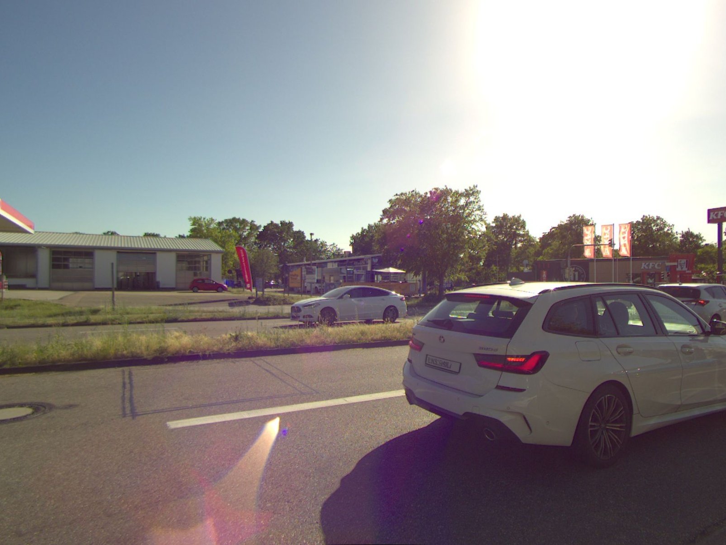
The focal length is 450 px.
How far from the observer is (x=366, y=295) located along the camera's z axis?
17.5 m

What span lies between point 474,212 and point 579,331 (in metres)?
30.6

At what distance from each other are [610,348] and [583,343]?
302 millimetres

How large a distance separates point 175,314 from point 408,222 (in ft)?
56.8

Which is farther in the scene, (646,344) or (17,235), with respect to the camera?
(17,235)

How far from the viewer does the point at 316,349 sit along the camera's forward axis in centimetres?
894

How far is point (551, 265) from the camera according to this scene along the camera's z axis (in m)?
76.1

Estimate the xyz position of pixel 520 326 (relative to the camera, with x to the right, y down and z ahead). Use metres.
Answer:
(1.21, 0.40, 3.39)

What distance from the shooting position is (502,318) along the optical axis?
3.52 m

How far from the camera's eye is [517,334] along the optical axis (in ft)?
11.1

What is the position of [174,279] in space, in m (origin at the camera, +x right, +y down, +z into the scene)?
(-22.19, 0.76, 53.59)

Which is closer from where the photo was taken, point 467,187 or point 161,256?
point 467,187

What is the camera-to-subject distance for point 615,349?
3.68m

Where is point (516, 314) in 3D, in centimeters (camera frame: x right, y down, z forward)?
(124, 32, 356)

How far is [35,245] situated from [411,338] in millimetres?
54857

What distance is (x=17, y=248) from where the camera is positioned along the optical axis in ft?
153

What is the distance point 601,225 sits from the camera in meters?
55.9

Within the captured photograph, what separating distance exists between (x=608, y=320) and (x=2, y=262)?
186 feet

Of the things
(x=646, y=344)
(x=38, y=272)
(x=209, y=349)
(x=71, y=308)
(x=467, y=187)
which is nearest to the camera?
(x=646, y=344)

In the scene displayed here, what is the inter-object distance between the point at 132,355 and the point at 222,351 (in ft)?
4.77

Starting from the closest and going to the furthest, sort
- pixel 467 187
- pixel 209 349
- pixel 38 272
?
pixel 209 349, pixel 467 187, pixel 38 272

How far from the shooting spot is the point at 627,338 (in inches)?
150

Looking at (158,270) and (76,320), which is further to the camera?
(158,270)
